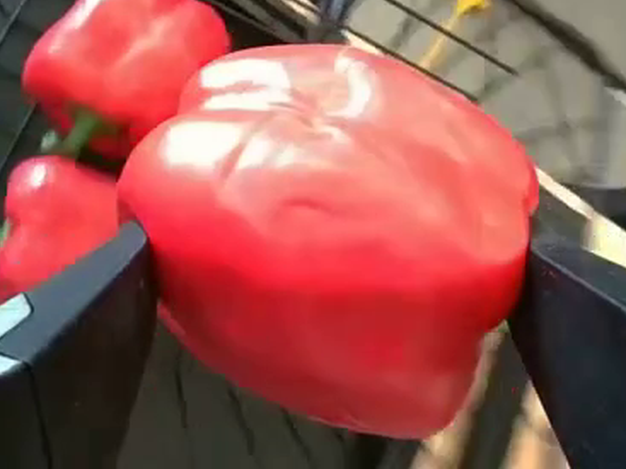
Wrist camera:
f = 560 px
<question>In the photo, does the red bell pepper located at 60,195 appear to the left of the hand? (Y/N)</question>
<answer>Y</answer>
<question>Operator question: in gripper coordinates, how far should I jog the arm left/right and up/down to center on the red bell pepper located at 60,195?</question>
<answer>left 107 mm / down 37 mm</answer>
